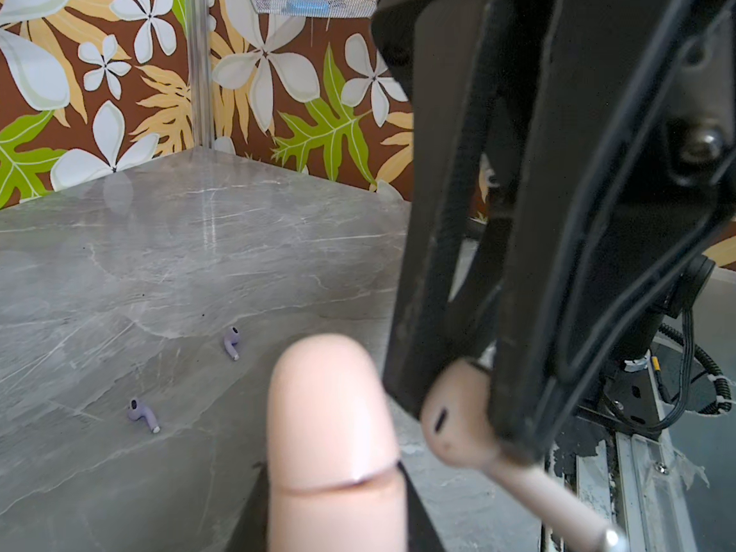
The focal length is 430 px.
Does the point at column 255, row 97 lie beyond 400 millimetres of the camera?
A: Yes
B: No
A
Please determine how far apart the charging case located at column 333, row 415 and the point at column 259, row 16 are.
A: 1312 millimetres
B: 2983 millimetres
C: 870 millimetres
D: 1978 millimetres
C
how far away is the point at column 628, row 26 from the point at column 314, row 64
A: 528 millimetres
B: 790 millimetres
B
How much distance separates the camera from the point at column 314, row 64?
A: 360 millimetres
B: 1634 millimetres
C: 169 millimetres
D: 767 millimetres
D
What is the direct line distance between the point at column 332, row 355 and the point at column 255, row 97?
A: 432 millimetres
B: 875 millimetres
B
Give me the direct distance from the point at column 557, row 511 to the point at column 16, row 353.
A: 779 millimetres
B: 248 millimetres
C: 439 millimetres
C
Does the camera see the charging case located at column 333, row 415 at a greater distance than the point at column 259, row 16?
A: Yes
B: No
B
